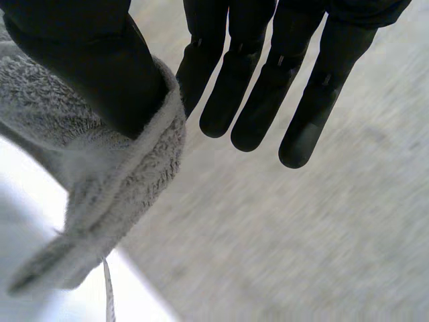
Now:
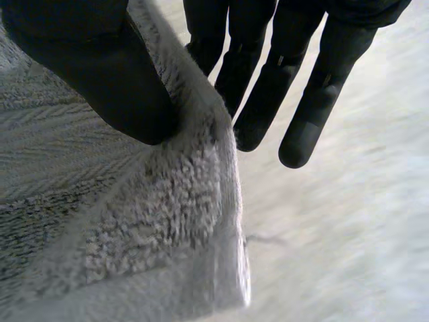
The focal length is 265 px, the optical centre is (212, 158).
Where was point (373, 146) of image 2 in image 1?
out of view
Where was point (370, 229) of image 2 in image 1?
out of view
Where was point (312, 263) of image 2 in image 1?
out of view
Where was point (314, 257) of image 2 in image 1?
out of view
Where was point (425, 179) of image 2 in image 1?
out of view
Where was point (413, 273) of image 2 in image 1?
out of view
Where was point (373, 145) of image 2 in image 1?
out of view
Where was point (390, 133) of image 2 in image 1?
out of view
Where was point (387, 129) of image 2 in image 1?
out of view
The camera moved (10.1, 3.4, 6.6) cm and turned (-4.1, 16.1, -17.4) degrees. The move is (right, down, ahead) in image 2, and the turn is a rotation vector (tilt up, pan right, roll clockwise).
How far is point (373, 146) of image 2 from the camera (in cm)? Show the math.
In image 1: out of view, so can't triangulate
Depth by eye ≈ 33.5 cm
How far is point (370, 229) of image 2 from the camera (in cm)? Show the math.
In image 1: out of view, so can't triangulate
Depth by eye ≈ 32.2 cm
